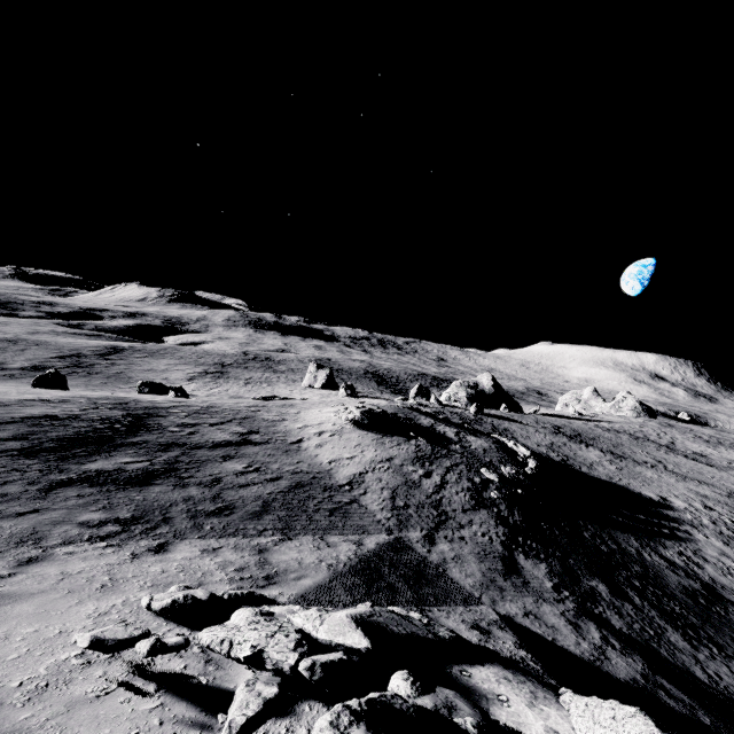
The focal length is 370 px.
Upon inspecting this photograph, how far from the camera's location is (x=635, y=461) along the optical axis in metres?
36.7

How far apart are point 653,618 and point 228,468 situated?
48.7 ft

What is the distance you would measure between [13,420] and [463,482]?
1920cm

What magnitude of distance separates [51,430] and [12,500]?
628cm

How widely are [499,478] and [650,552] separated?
24.0 feet

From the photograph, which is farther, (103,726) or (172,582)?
(172,582)

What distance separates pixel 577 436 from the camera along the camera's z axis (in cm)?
4431

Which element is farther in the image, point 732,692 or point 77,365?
point 77,365

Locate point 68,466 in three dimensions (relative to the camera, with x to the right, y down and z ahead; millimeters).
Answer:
(-8967, 2978, 11016)

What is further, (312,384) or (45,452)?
(312,384)

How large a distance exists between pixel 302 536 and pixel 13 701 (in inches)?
297

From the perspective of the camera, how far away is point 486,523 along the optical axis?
15469mm

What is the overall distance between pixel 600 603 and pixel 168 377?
60317 millimetres

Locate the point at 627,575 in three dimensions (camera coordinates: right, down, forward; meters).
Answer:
(10.17, 8.11, 14.30)

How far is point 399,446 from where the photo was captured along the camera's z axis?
2130 cm

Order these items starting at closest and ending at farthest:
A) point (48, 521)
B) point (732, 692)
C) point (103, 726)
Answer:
1. point (103, 726)
2. point (48, 521)
3. point (732, 692)

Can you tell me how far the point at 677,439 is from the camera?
56.4 m

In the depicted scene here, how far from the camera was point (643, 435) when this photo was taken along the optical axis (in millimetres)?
55469

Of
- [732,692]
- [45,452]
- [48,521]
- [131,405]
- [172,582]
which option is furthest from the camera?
[131,405]

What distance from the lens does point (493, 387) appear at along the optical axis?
64562 millimetres

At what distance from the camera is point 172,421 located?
717 inches

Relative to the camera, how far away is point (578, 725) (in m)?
3.16

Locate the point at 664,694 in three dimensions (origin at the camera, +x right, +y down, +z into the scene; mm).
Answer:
(5968, 6566, 7359)
